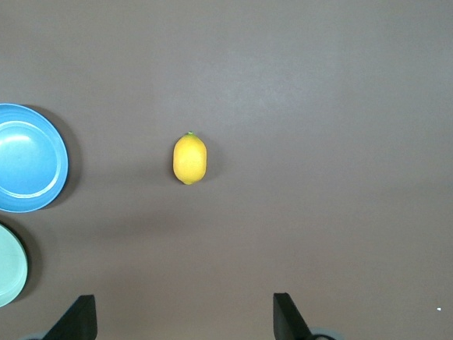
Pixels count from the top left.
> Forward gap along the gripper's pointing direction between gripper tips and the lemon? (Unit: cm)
36.4
